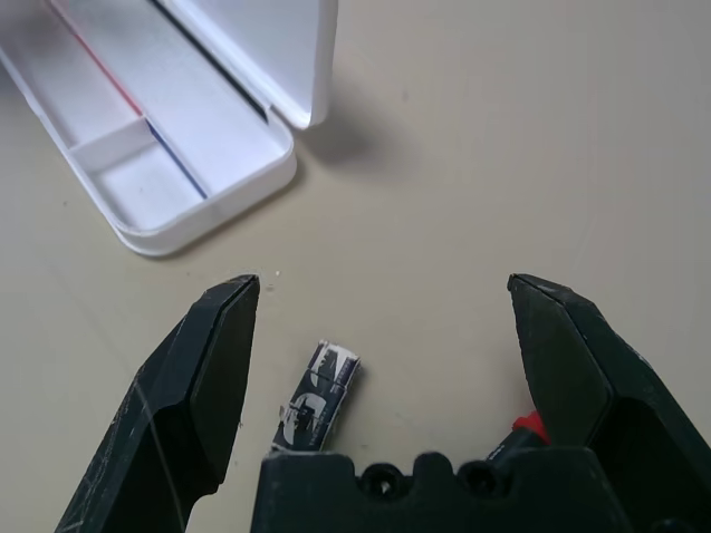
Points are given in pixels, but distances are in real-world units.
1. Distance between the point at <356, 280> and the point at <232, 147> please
around 9 centimetres
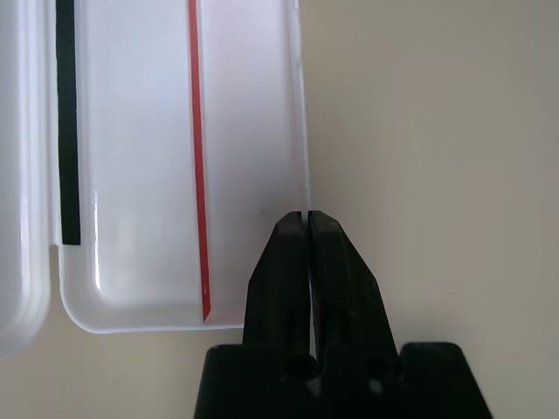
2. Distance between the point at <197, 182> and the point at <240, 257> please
around 3 centimetres
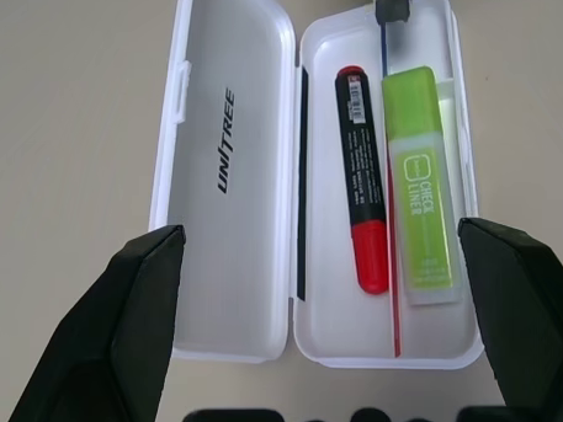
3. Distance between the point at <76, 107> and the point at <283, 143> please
around 20 centimetres
